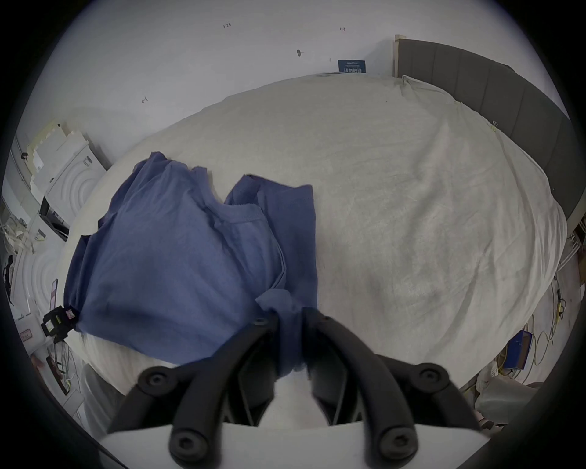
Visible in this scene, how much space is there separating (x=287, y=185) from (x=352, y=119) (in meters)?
0.229

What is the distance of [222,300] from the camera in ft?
0.453

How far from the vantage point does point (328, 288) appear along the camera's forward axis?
0.140m

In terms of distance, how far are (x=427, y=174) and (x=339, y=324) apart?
23.9 centimetres

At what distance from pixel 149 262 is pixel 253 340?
0.202 meters

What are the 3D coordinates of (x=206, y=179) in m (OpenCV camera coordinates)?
(-0.131, -0.083, 0.231)

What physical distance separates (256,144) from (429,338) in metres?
0.360

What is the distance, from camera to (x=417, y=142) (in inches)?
9.05

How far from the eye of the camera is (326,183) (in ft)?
0.676

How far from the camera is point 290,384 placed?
10.5 cm

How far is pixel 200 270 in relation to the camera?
0.156 m

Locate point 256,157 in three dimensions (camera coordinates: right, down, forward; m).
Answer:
(-0.059, -0.126, 0.259)

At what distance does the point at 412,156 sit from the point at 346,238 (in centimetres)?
19.2

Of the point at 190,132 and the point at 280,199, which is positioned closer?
the point at 280,199

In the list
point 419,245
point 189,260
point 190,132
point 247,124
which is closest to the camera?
point 419,245

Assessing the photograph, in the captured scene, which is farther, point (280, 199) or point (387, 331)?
point (280, 199)

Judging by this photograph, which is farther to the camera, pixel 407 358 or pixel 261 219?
pixel 261 219

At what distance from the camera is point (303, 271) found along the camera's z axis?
0.145 meters

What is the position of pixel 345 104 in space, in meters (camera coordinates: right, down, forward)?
(0.131, -0.328, 0.344)

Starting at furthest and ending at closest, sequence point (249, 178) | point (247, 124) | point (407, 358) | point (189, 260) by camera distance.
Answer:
point (247, 124) > point (249, 178) > point (189, 260) > point (407, 358)

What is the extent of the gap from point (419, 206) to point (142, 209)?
43.0 centimetres

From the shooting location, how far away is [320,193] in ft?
0.652

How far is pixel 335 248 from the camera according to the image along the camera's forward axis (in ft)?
0.520
